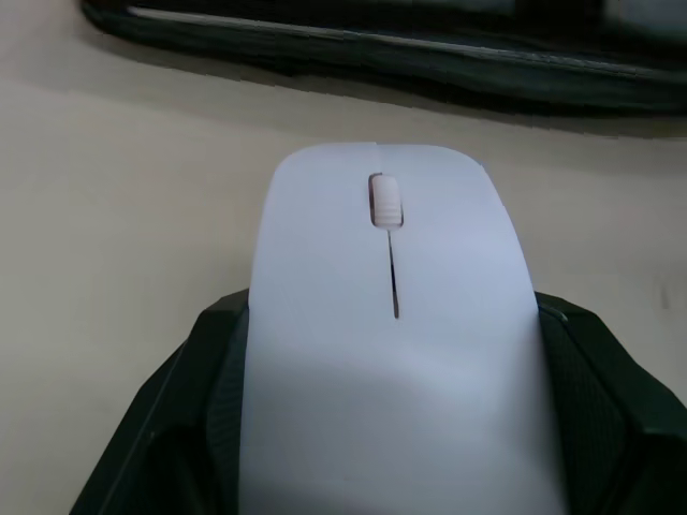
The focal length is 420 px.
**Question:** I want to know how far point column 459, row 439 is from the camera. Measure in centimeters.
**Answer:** Approx. 6.7 centimeters

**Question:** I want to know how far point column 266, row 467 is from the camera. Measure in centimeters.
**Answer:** Approx. 6.5 centimeters

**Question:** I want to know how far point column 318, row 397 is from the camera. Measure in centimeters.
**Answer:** Approx. 6.9 centimeters

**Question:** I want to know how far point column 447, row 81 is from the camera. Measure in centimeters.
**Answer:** Approx. 20.5 centimeters

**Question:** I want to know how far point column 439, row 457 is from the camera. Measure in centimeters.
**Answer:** Approx. 6.6 centimeters

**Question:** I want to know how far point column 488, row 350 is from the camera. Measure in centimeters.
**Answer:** Approx. 7.4 centimeters

